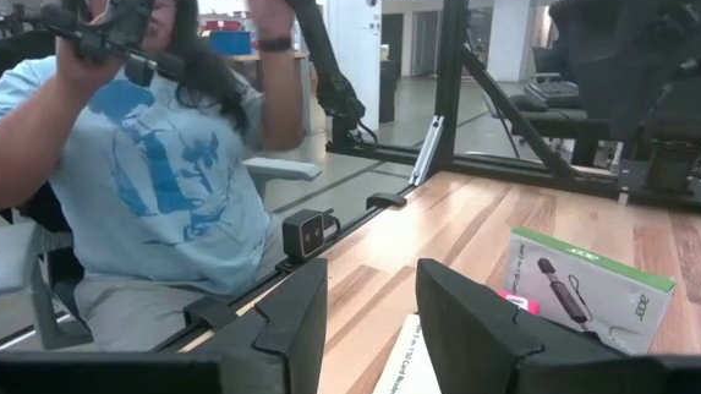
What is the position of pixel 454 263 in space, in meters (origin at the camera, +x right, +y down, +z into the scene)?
(0.122, 0.079, 0.472)

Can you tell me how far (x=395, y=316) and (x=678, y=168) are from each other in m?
0.540

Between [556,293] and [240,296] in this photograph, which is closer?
[556,293]

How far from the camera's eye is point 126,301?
52.8cm

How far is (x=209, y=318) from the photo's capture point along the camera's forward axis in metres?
0.358

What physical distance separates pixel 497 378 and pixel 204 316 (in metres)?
0.344

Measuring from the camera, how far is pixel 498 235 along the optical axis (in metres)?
0.542

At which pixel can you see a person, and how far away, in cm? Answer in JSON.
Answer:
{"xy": [144, 165], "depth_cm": 52.5}

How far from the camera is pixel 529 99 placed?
1.136m

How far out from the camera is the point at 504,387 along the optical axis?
6.2 cm

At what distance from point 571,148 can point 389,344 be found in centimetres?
95.7

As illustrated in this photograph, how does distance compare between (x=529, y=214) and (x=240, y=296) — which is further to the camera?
(x=529, y=214)

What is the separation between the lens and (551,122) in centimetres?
105.3

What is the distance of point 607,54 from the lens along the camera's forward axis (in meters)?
0.250

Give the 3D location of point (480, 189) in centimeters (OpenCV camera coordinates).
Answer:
(22.9, -1.4, 71.5)

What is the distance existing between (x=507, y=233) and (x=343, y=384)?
1.119 ft

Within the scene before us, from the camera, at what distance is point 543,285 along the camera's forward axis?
33.9cm

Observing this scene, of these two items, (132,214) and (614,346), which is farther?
(132,214)
